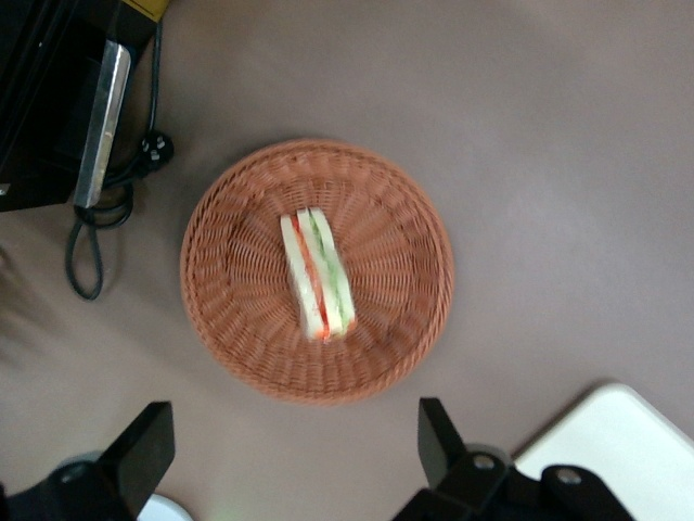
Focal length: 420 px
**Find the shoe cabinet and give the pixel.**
I can't find the shoe cabinet in this picture.

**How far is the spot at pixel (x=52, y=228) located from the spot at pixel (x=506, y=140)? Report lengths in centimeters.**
53.9cm.

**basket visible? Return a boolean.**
True

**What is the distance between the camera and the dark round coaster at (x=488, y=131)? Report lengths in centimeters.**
I can't answer that: there isn't a dark round coaster in the photo.

